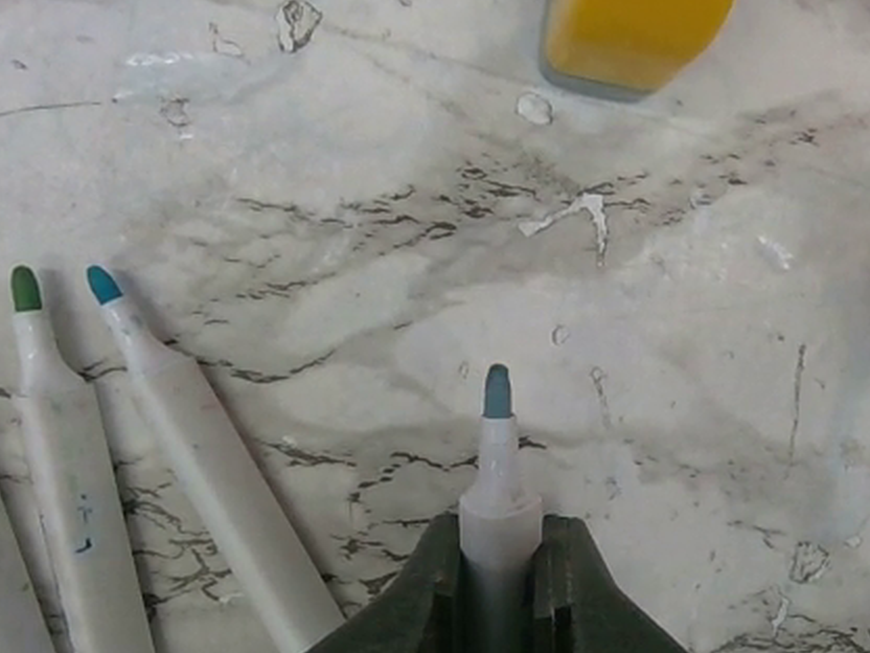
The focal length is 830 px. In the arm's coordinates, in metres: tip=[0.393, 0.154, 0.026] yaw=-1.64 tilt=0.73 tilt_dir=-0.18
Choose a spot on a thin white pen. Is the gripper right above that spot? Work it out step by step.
Thin white pen: pixel (86, 532)
Where the gripper would land: (510, 531)
Gap right in the picture ≈ -0.072 m
Gap up in the picture ≈ 0.002 m
Picture right, in the arm's axes = (cos(yaw), sin(yaw)) = (cos(-1.64), sin(-1.64)) = (-0.069, -0.998)
Picture up, in the arm's axes = (-sin(yaw), cos(yaw)) = (0.998, -0.069)
Move = gap right × picture right + gap up × picture up = -0.072 × (-0.069, -0.998) + 0.002 × (0.998, -0.069) = (0.007, 0.072) m
Target = tip + move = (0.393, 0.154) + (0.007, 0.072) = (0.400, 0.226) m
Distance to move = √(0.007² + 0.072²) = 0.072 m
Lined up (within 0.02 m)? 0.072 ≥ 0.02, so no
